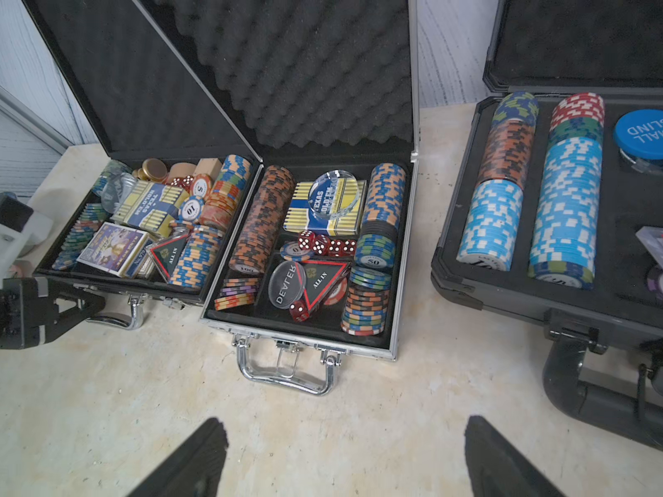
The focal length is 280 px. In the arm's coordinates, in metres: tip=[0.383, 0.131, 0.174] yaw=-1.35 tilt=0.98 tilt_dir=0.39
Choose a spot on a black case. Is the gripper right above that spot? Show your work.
Black case: pixel (660, 54)
Going straight down, the gripper lands at: (395, 420)
Error right in the picture ~ 0.250 m
Error up in the picture ~ 0.261 m
Picture right, in the arm's axes = (cos(yaw), sin(yaw)) = (cos(-1.35), sin(-1.35)) = (0.219, -0.976)
Picture up, in the arm's axes = (-sin(yaw), cos(yaw)) = (0.976, 0.219)
Move = error right * picture right + error up * picture up = 0.250 * (0.219, -0.976) + 0.261 * (0.976, 0.219) = (0.309, -0.187) m
New position = tip + move = (0.383, 0.131) + (0.309, -0.187) = (0.692, -0.056) m
Length of the move = sqrt(0.309**2 + (-0.187)**2) = 0.361 m
Lined up (within 0.02 m)? 0.361 >= 0.02, so no
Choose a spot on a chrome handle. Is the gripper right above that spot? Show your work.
Chrome handle: pixel (273, 377)
Going straight down, the gripper lands at: (395, 420)
Error right in the picture ~ -0.111 m
Error up in the picture ~ 0.033 m
Picture right, in the arm's axes = (cos(yaw), sin(yaw)) = (cos(-1.35), sin(-1.35)) = (0.219, -0.976)
Picture up, in the arm's axes = (-sin(yaw), cos(yaw)) = (0.976, 0.219)
Move = error right * picture right + error up * picture up = -0.111 * (0.219, -0.976) + 0.033 * (0.976, 0.219) = (0.008, 0.116) m
New position = tip + move = (0.383, 0.131) + (0.008, 0.116) = (0.391, 0.247) m
Length of the move = sqrt(0.008**2 + 0.116**2) = 0.116 m
Lined up (within 0.02 m)? 0.116 >= 0.02, so no
